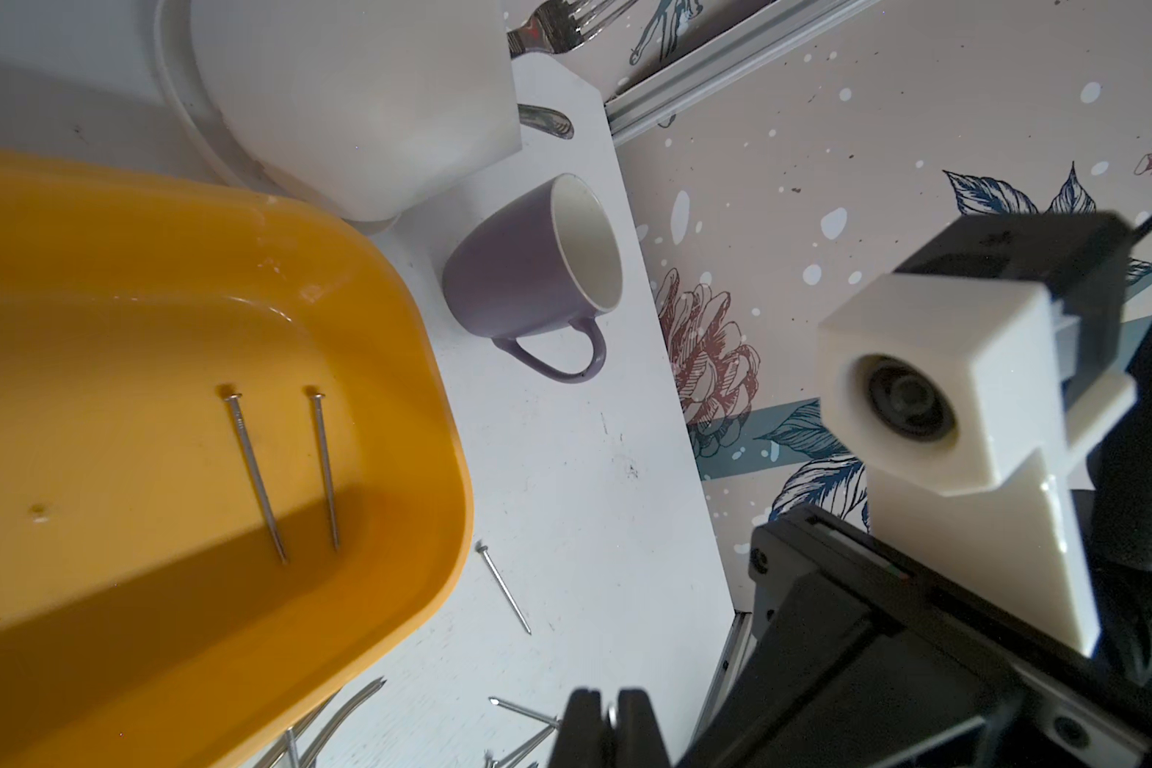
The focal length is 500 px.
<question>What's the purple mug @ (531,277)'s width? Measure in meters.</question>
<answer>~0.10 meters.</answer>
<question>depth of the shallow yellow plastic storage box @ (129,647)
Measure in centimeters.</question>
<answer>~17 centimeters.</answer>
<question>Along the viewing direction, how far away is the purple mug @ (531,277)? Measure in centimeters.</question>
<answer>~29 centimeters.</answer>
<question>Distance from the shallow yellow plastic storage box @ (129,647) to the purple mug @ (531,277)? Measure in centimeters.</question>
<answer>~23 centimeters.</answer>
